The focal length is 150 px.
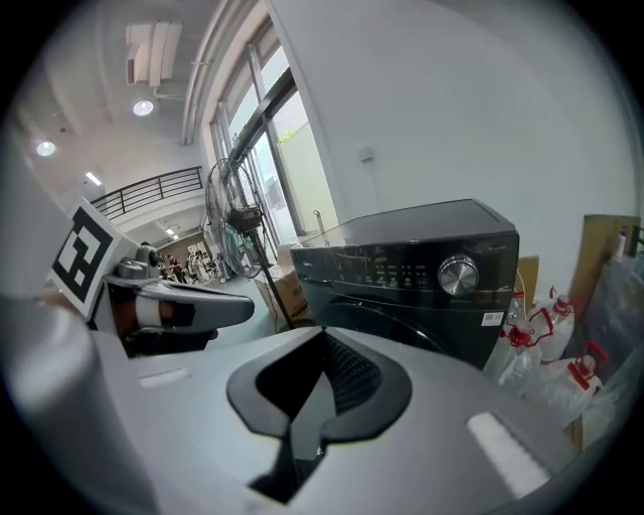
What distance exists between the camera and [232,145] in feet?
7.12

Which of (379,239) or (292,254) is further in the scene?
(292,254)

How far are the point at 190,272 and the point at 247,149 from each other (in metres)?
3.56

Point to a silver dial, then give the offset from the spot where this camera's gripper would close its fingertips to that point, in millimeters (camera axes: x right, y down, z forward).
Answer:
[459, 276], offset (212, -19, 77)

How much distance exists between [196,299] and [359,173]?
3.639 ft

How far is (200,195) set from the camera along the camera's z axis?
114.63 inches

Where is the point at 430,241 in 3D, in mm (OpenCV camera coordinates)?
(170, -19, 213)

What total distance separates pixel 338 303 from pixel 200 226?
4917mm

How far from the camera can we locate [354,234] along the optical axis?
412mm

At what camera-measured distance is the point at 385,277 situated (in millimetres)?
286

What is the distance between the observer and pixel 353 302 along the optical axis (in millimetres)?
376

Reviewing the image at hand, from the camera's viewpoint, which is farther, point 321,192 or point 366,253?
point 321,192

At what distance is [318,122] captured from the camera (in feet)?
3.24

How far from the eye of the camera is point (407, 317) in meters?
0.28

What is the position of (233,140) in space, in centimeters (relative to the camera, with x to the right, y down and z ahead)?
(-168.1, -212.8, 219.0)

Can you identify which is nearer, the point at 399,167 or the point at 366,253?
the point at 366,253

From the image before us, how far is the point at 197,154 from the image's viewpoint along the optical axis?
2577mm

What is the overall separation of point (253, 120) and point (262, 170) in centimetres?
78.3
